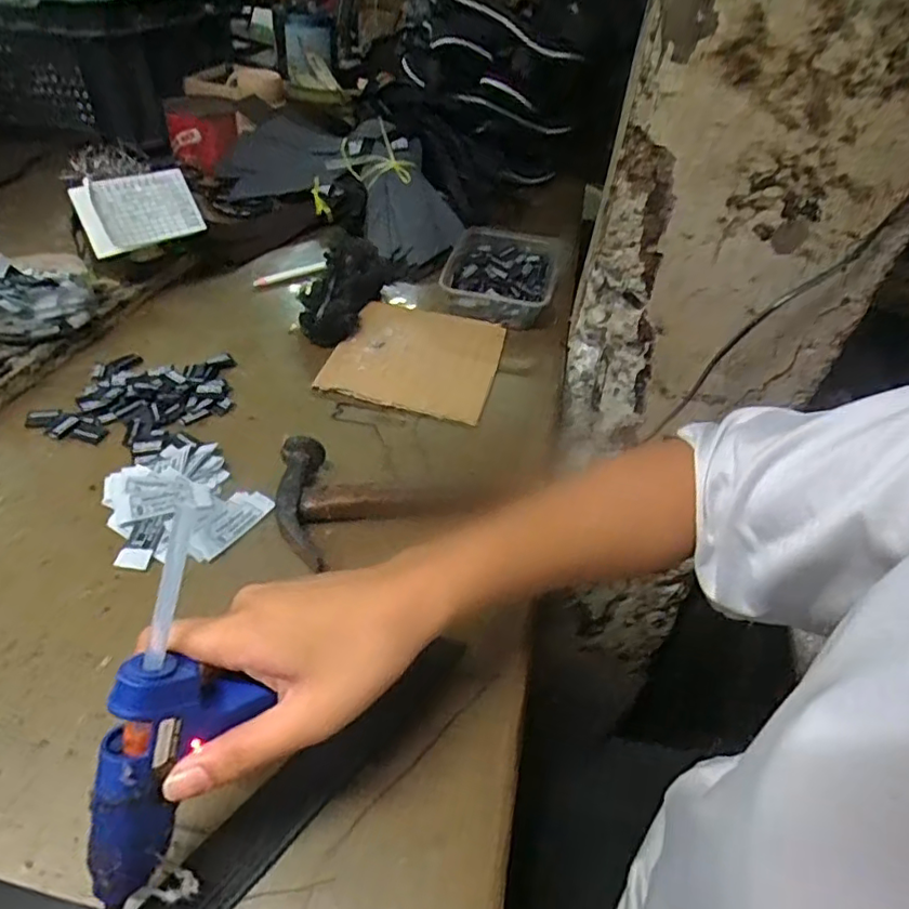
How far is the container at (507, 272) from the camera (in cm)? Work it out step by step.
Edges: (444, 263), (554, 289)
Physical span ≈ 13.1 cm
Span in pixels = sqrt((554 - 444)^2 + (289 - 263)^2) = 113 px
Focal length ≈ 630 px
Depth = focal length * physical span / span in pixels = 630 * 13.1 / 113 = 73.0 cm
